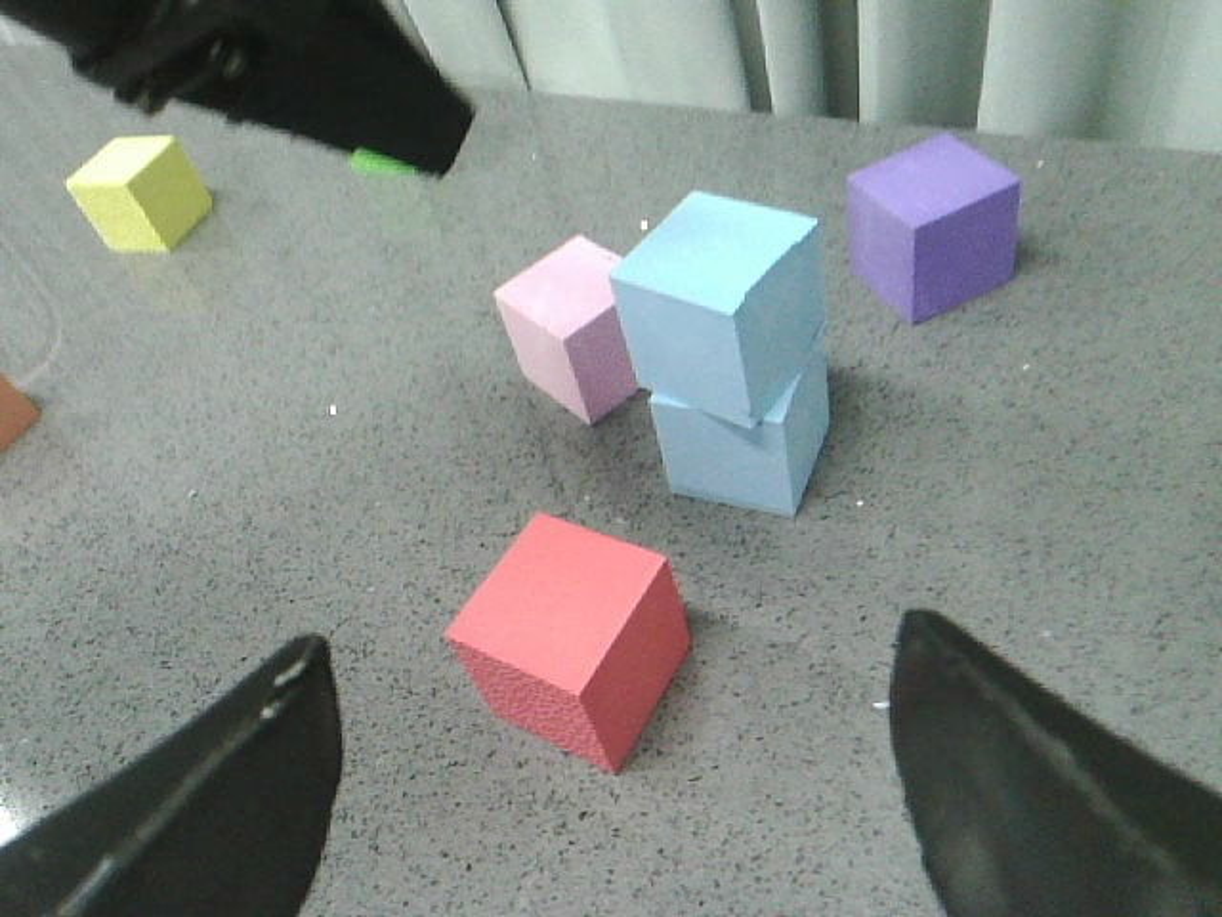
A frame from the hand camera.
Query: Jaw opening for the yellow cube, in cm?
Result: 8.9 centimeters.
